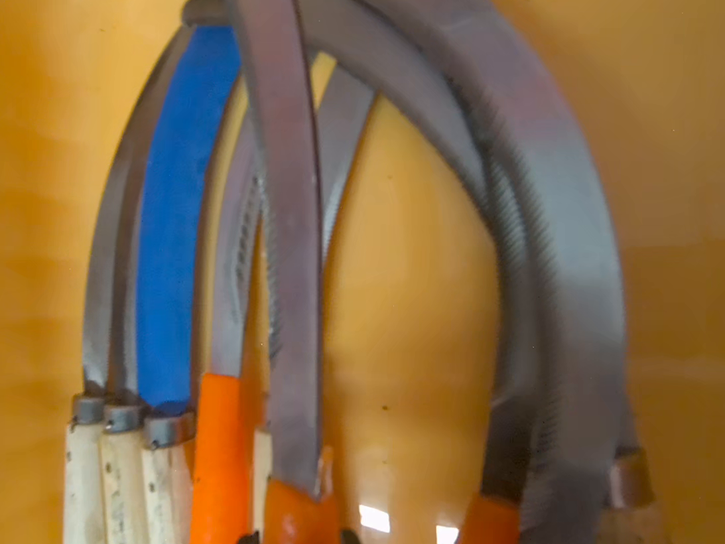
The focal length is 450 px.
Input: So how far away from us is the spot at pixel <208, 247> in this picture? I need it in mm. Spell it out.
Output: One hundred forty-eight millimetres
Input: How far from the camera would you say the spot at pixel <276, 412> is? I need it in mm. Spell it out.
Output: Seventy-five millimetres
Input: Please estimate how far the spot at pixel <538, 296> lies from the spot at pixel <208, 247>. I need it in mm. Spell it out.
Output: One hundred three millimetres
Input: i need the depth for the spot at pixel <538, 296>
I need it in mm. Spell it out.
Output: One hundred millimetres
